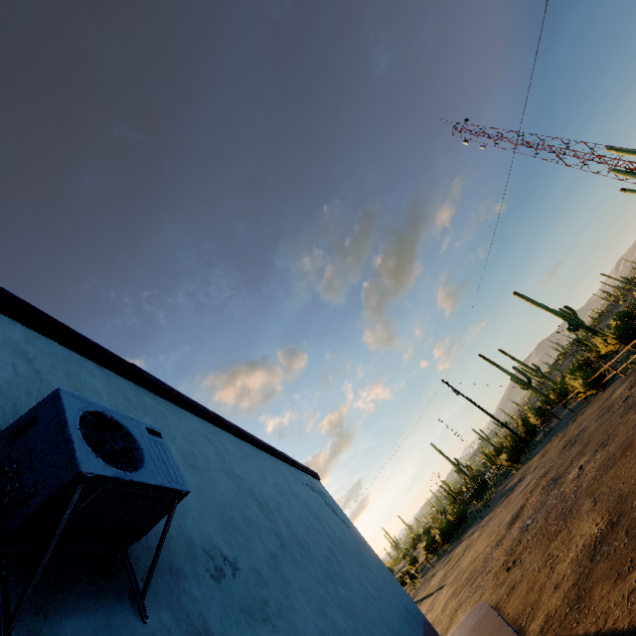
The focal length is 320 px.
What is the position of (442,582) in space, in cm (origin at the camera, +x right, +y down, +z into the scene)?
(616, 1307, 1570)

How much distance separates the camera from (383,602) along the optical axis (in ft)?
17.9

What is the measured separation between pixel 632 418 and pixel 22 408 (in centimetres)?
1204

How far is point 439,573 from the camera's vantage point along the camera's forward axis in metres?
18.9

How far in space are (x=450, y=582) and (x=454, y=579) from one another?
507 mm

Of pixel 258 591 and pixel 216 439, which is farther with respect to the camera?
pixel 216 439

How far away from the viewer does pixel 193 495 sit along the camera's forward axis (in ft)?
9.38

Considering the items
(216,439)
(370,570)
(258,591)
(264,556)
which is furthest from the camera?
(370,570)

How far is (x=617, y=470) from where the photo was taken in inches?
257

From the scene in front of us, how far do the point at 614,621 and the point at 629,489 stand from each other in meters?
2.86

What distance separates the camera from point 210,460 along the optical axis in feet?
12.5

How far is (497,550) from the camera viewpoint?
10.6m

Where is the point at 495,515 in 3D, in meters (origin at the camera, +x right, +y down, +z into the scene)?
(9.54, 10.61, 17.11)

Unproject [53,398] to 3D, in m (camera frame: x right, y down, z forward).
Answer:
(-1.31, 0.40, 1.57)

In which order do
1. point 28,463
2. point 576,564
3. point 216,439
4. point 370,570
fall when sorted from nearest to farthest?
1. point 28,463
2. point 216,439
3. point 576,564
4. point 370,570

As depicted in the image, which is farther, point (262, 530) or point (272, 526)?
point (272, 526)

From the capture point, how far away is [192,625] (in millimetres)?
1778

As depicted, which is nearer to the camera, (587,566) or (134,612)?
(134,612)

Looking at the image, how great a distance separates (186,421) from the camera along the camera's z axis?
4.12 metres

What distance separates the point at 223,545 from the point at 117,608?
1283 mm

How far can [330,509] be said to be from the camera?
7.93m

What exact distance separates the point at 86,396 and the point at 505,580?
10061mm

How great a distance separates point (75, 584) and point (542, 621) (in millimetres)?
6517
